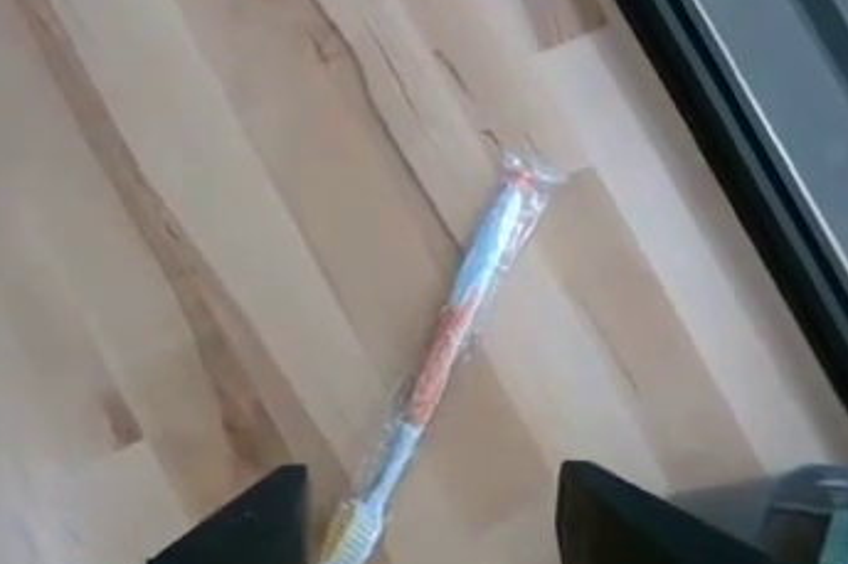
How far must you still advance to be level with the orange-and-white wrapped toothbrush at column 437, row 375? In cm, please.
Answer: Looks like 19.6 centimeters.
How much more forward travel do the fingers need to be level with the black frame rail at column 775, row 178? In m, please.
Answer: It's 0.263 meters.
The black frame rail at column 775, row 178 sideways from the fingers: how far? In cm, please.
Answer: About 16.4 centimeters to the right.
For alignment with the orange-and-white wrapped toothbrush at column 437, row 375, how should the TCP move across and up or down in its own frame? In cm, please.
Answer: Move the gripper 1.3 centimeters to the right and 5.7 centimeters down.
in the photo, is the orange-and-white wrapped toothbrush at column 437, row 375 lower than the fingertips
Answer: No.
